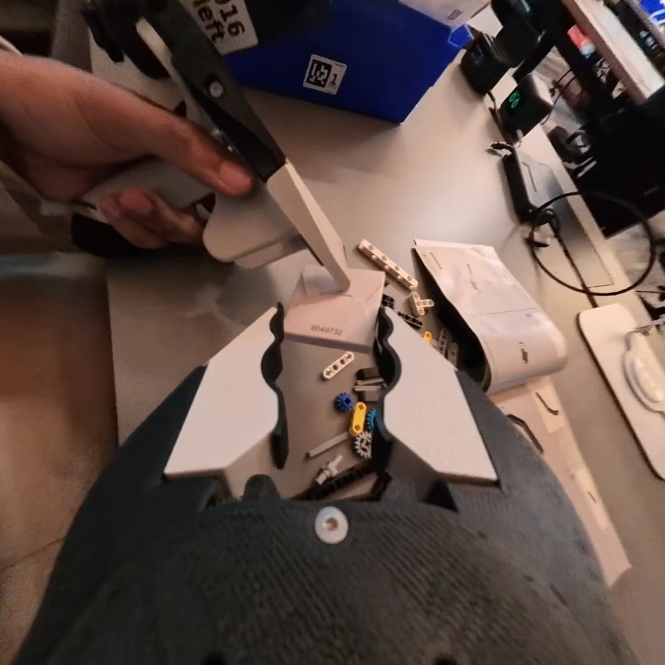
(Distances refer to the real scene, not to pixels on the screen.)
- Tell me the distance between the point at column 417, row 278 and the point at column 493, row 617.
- 275 millimetres
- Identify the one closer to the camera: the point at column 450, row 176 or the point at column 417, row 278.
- the point at column 417, row 278
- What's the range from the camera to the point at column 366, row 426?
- 209 millimetres
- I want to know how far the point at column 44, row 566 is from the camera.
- 151 millimetres
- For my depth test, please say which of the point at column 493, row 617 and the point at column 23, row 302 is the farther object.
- the point at column 23, row 302
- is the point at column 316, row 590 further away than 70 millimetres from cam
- no
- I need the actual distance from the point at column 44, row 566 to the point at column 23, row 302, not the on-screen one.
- 162 millimetres
